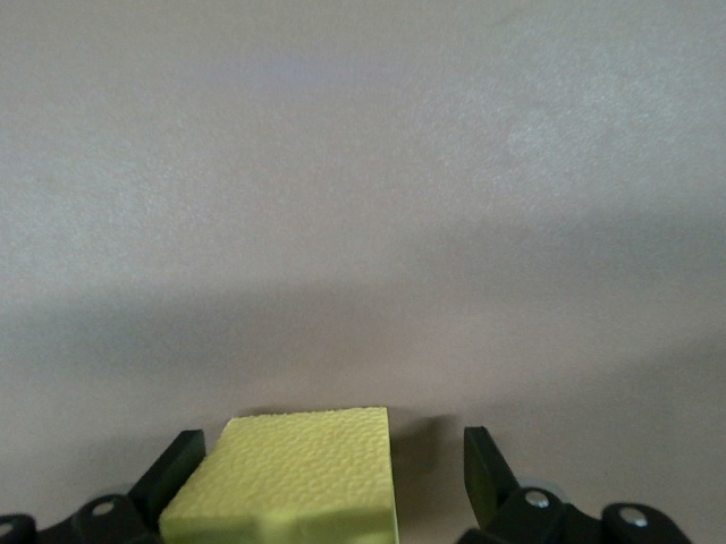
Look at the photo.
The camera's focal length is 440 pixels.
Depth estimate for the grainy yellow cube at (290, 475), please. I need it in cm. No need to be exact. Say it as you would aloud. twelve centimetres
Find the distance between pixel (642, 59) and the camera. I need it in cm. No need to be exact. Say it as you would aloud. fifteen centimetres
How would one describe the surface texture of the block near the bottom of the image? Bumpy and dimpled
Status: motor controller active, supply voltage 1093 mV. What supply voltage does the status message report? 1093 mV
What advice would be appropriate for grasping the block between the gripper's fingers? Center it and grip gently
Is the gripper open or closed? Open
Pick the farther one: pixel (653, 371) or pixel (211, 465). pixel (653, 371)
